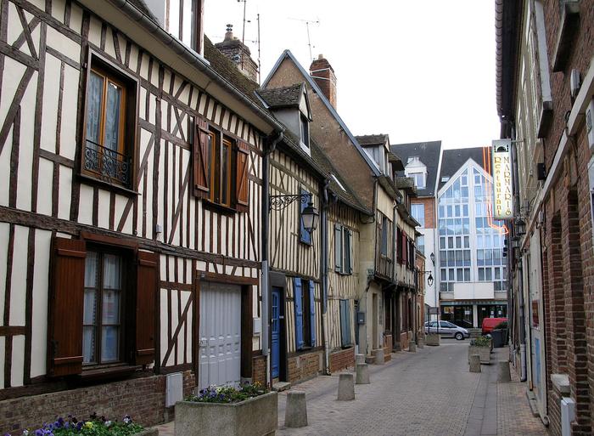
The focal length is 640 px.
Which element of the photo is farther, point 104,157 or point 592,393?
point 104,157

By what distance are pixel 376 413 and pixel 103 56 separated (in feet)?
22.9

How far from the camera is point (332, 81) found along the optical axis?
2433 centimetres

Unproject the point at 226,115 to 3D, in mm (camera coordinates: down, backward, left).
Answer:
(-1804, -11180, 1230)

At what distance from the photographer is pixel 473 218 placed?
53969 millimetres

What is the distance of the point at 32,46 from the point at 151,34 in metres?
2.03

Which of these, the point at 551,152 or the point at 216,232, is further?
the point at 216,232

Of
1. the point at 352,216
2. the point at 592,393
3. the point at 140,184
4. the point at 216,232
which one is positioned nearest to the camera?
the point at 592,393

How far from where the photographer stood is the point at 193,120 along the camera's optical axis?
9.90 meters

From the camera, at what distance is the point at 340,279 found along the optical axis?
62.6 ft

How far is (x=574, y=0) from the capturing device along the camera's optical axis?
14.6ft

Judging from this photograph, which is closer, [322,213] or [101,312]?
[101,312]

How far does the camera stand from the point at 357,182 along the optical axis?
72.0ft

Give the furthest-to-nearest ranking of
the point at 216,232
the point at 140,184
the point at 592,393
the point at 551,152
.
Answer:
the point at 216,232 > the point at 140,184 > the point at 551,152 > the point at 592,393

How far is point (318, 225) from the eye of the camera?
16672mm

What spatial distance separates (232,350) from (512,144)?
8238 mm

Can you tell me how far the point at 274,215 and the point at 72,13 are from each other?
6.81 metres

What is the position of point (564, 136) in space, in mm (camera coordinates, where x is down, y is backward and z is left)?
(-681, -5316, -2237)

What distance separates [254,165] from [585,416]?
799cm

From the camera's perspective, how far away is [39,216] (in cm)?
653

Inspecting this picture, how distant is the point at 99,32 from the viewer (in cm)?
765

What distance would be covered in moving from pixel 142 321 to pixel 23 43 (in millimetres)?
3675

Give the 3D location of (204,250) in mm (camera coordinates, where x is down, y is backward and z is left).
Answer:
(510, -10070, 1471)
